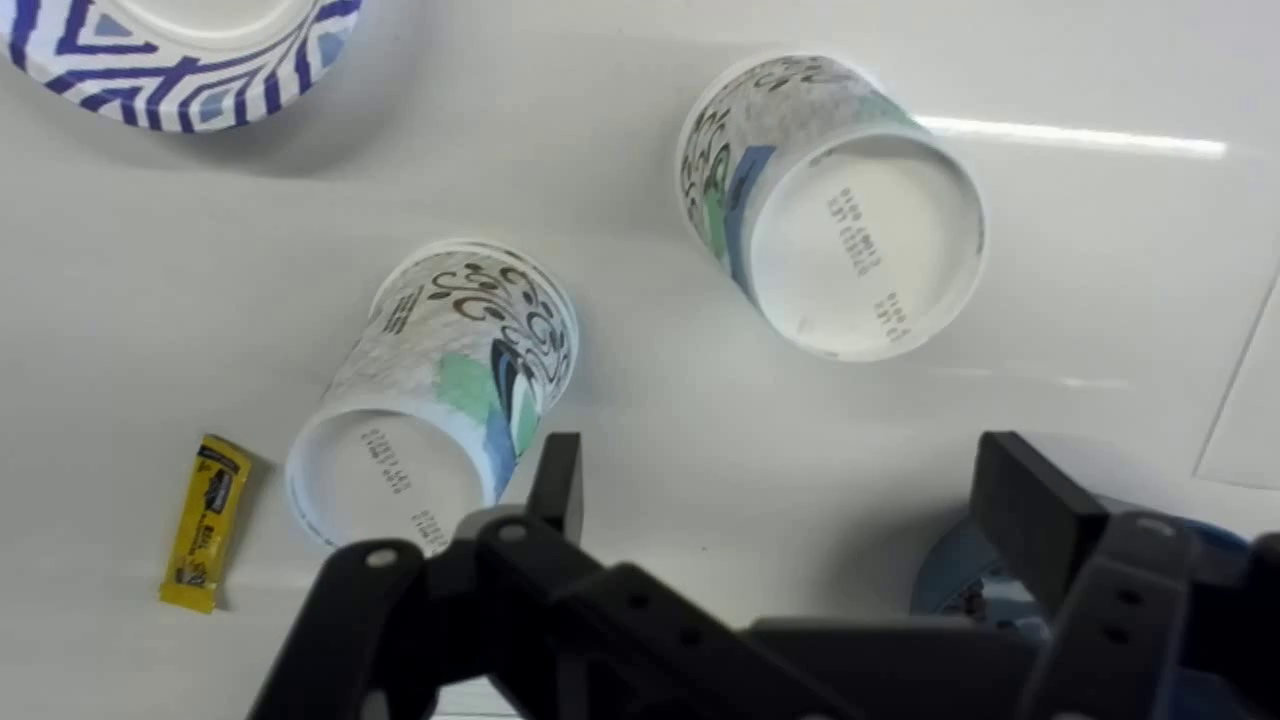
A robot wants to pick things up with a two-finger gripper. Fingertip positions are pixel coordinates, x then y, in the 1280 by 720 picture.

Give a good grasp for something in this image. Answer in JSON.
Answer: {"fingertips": [[723, 306], [949, 105]]}

